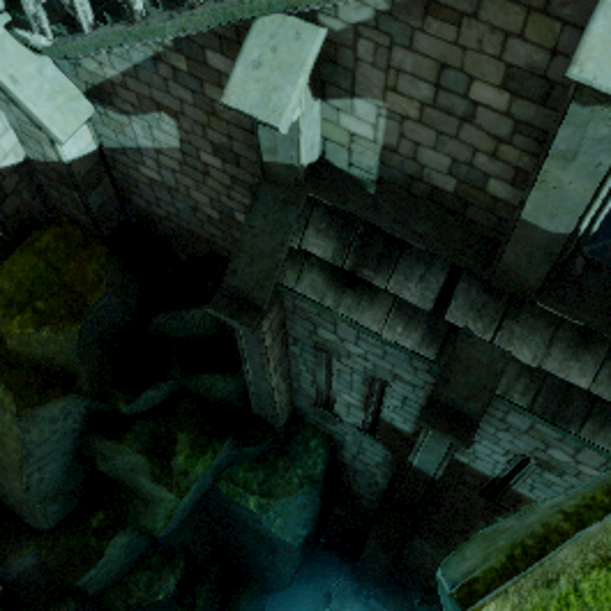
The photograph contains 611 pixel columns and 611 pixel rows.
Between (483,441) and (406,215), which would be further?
(483,441)

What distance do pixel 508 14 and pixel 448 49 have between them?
2.61 ft

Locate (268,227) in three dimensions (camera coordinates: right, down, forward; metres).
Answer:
(-0.44, -1.08, 9.60)

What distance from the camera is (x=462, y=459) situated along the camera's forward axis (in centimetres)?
1284

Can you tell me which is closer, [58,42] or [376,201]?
[376,201]

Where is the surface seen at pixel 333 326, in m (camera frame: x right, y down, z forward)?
(0.45, 0.22, 10.81)

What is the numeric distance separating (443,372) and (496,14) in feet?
15.8

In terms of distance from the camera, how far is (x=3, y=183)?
12321mm

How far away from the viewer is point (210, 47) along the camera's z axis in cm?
835

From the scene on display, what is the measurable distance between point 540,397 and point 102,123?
7.68 meters

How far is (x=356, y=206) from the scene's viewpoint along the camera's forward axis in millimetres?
8822

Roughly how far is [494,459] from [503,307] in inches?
161

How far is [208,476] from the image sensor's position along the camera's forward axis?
1479 centimetres

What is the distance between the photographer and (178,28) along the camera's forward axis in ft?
26.3

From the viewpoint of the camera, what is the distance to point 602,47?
4.59m

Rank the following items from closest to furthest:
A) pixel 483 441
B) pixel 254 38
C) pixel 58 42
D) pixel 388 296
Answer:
1. pixel 254 38
2. pixel 388 296
3. pixel 58 42
4. pixel 483 441

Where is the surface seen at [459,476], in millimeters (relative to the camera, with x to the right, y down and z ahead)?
(2847, 2941, 13716)

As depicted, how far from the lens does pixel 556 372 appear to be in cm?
876

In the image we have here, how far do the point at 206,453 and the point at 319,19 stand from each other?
922 cm

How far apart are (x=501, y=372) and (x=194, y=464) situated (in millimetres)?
6978

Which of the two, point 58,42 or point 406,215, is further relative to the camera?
point 58,42

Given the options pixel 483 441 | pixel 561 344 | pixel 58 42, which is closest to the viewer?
pixel 561 344

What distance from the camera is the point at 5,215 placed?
1282 cm
